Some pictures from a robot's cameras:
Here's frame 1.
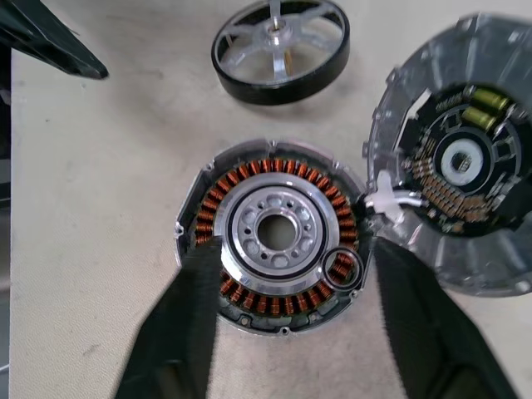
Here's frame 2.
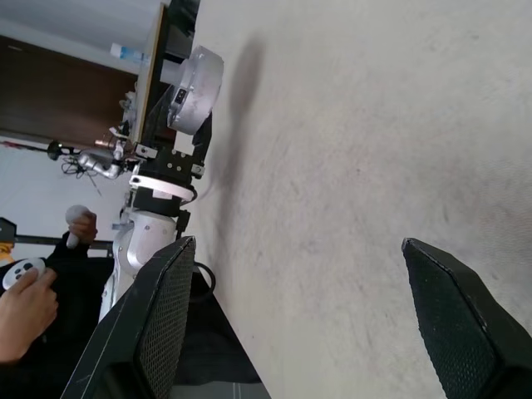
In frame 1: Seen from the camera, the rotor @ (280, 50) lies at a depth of 7.2 inches.
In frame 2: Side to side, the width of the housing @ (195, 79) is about 1.6 inches.
